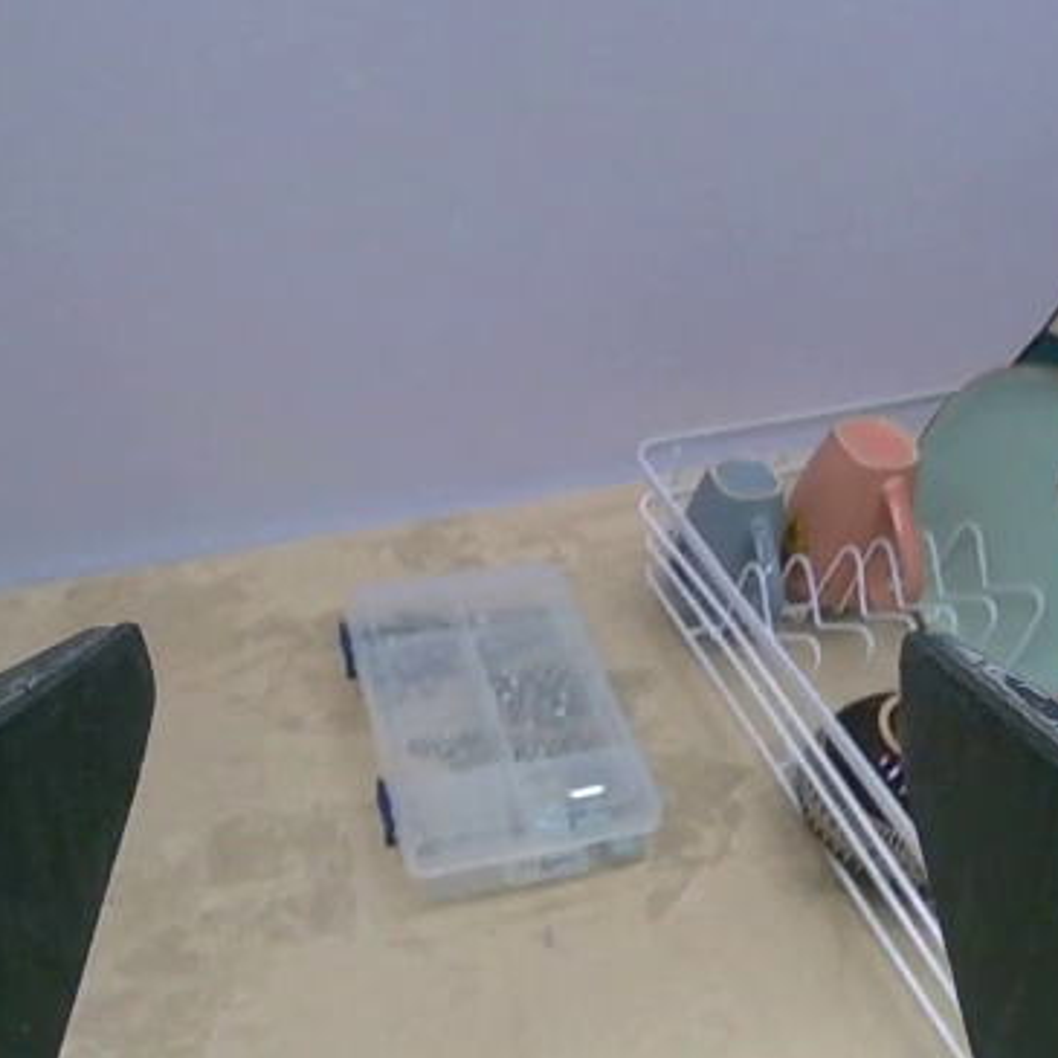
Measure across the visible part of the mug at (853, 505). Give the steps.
Physical size ≈ 12.3 cm
Edges: (853, 418), (853, 613)
Size in pixels = 613 - 418 = 195 px
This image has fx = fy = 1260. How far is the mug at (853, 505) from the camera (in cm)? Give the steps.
Depth = focal length · physical size / size in pixels = 1260 · 12.3 / 195 = 79.5 cm
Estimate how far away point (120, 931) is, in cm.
60.3
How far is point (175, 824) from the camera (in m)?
0.654
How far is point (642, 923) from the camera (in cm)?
63.4
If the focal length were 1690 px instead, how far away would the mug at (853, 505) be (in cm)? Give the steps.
Depth = focal length · physical size / size in pixels = 1690 · 12.3 / 195 = 106.6 cm
